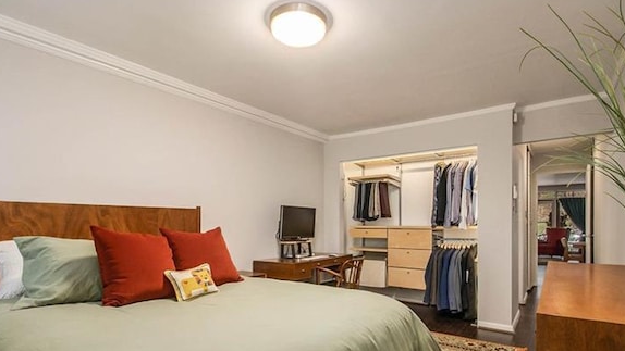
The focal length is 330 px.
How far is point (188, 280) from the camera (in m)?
2.049
